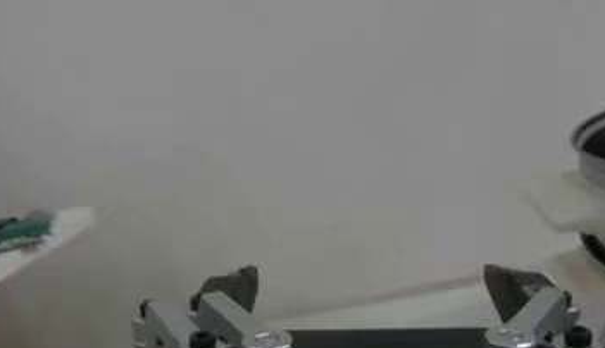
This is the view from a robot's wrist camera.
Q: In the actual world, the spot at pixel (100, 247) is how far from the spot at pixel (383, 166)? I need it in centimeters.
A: 38 cm
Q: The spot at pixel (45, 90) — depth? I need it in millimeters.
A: 716 mm
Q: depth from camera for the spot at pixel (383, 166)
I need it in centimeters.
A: 68 cm
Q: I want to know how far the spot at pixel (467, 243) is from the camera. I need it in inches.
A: 27 in
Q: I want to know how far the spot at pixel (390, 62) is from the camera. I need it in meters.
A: 0.65 m
